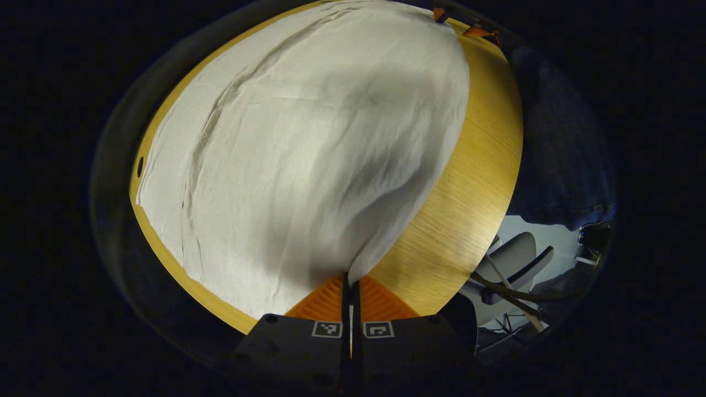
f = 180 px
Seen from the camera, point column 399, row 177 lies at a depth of 12.3 centimeters.
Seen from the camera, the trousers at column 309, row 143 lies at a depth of 12.9 centimeters.
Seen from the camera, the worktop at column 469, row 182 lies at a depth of 11.7 centimeters.
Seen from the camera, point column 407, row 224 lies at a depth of 12.4 centimeters.
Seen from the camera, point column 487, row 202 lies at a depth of 11.6 centimeters.
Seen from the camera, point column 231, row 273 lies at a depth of 14.1 centimeters.
